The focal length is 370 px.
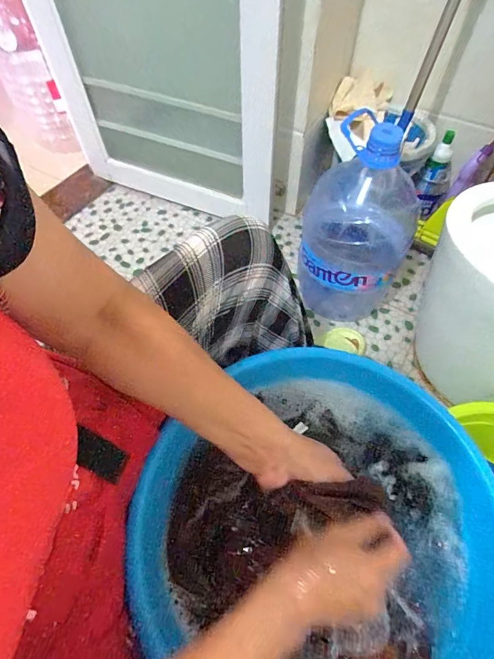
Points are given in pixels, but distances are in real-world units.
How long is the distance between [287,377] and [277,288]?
13.6 cm

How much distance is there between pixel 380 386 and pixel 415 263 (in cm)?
69.9

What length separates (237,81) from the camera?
834 mm

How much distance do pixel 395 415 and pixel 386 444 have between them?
0.043m

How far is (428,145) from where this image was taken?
38.76 inches

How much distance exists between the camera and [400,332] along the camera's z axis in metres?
0.955

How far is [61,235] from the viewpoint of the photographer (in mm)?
285

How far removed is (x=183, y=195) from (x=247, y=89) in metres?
0.428

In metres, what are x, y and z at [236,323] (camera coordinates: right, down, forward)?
(-0.014, -0.009, 0.507)

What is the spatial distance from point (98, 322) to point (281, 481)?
235 millimetres

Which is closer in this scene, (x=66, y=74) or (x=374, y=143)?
(x=374, y=143)

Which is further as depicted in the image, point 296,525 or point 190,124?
point 190,124

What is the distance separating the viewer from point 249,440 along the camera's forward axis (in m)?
0.362

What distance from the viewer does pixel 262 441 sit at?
0.363 metres

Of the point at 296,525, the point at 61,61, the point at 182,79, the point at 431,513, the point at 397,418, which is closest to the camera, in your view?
the point at 296,525

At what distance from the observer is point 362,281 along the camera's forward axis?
2.608 ft

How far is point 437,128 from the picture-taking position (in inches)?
40.11

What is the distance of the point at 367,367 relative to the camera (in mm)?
521

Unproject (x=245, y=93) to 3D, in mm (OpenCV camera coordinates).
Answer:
(-3, -548, 850)

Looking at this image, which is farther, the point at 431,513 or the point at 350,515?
the point at 431,513

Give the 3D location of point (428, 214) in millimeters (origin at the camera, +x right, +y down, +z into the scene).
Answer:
(585, -371, 1151)

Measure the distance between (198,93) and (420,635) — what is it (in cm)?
111.6

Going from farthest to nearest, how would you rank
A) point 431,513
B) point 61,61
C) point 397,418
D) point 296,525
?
point 61,61, point 397,418, point 431,513, point 296,525
